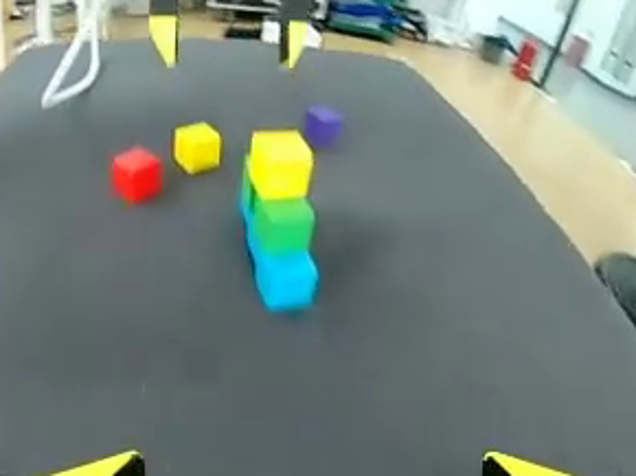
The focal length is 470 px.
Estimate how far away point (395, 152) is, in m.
0.495
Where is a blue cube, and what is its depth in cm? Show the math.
Pixel: (288, 279)
Opposite edges: (285, 255), (285, 310)
Size in pixels = 310 - 255 = 55 px
True size ≈ 3.6 cm
Distance = focal length · true size / size in pixels = 470 · 3.6 / 55 = 30.8 cm
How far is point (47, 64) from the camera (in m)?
0.517
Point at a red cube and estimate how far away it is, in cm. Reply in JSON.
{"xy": [137, 172], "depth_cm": 33.1}
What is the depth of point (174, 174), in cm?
38.5
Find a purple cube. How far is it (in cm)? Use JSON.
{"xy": [323, 121], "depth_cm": 45.0}
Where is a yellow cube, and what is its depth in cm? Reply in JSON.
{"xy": [279, 161], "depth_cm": 26.9}
